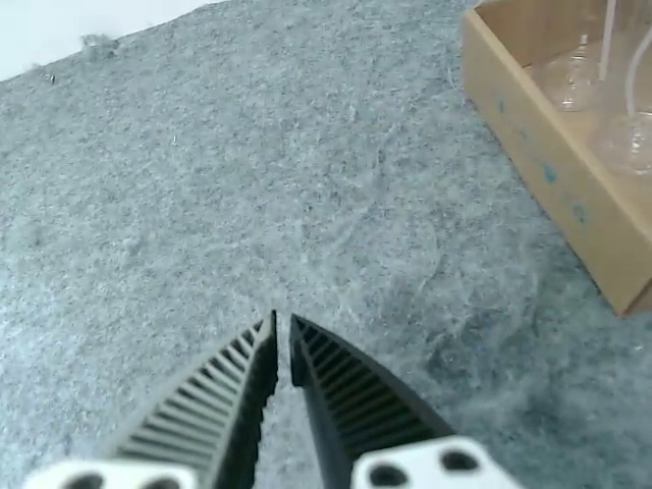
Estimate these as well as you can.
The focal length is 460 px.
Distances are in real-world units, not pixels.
The distance separating the spot at column 428, row 435 and the spot at column 465, row 404 is roughly 4.6 inches.
From the lens, the spot at column 458, row 226 is about 9.1 inches away.
The camera is separated from the spot at column 112, row 147 by 13.6 inches.
From the lens, the spot at column 428, row 435 is about 3.3 inches away.
Relative to the camera, the spot at column 477, row 107 sits at a depth of 10.2 inches.
Between the spot at column 502, row 382 and the spot at column 26, row 25, the one that lies farther from the camera is the spot at column 26, row 25.
distance from the spot at column 458, row 226 to the spot at column 502, row 382 is roughly 3.1 inches
